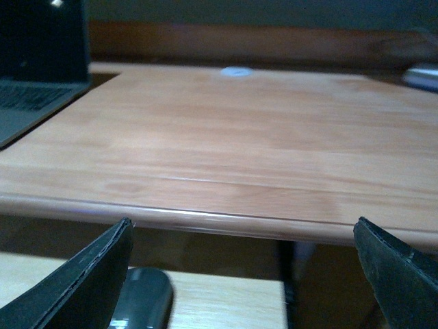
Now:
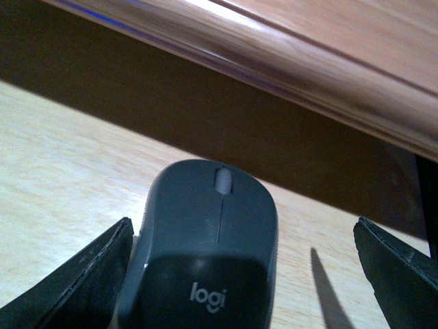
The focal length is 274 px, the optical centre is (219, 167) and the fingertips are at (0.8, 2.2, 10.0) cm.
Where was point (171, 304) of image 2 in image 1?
out of view
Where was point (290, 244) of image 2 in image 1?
[189, 303]
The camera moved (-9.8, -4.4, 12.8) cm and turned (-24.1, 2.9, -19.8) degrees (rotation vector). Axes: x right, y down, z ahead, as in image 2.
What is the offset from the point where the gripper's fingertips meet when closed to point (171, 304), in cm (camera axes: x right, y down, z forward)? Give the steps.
In image 1: out of view, so can't triangulate
Estimated depth ≈ 8.1 cm
Right of the camera = (x - centre x) × depth / focal length = (171 - 219) × 8.1 / 274 = -1.4 cm
Down from the camera = (y - centre y) × depth / focal length = (304 - 167) × 8.1 / 274 = 4.0 cm
From the fingertips = (right, down, depth) - fingertips = (-1.4, 4.0, 8.1) - (0.8, 2.2, 10.0) = (-2.2, 1.8, -1.9) cm
Would closing now pinch that exact spot? maybe
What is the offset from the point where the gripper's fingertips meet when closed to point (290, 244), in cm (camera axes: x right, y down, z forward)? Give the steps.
In image 1: (189, 303)
Lens distortion: small
Corrected for the turn = (189, 303) rotated by (24.1, -2.9, 19.8) degrees = (157, 162)
Shift in x = 157 - 290 = -133 px
Pixels from centre = 157 - 219 = -62 px
Depth = (focal length × move right - pixels from centre × move ahead) / shift = (274 × (-9.8) - (-62) × 12.8) / (-133) = (-2685.2 - (-793.6)) / (-133) = -1891.6 / (-133) = 14.2 cm
Right of the camera = (x - centre x) × depth / focal length = (290 - 219) × 14.2 / 274 = 3.7 cm
Down from the camera = (y - centre y) × depth / focal length = (244 - 167) × 14.2 / 274 = 4.0 cm
From the fingertips = (right, down, depth) - fingertips = (3.7, 4.0, 14.2) - (0.8, 2.2, 10.0) = (2.9, 1.8, 4.2) cm
Would closing now pinch that exact spot? no
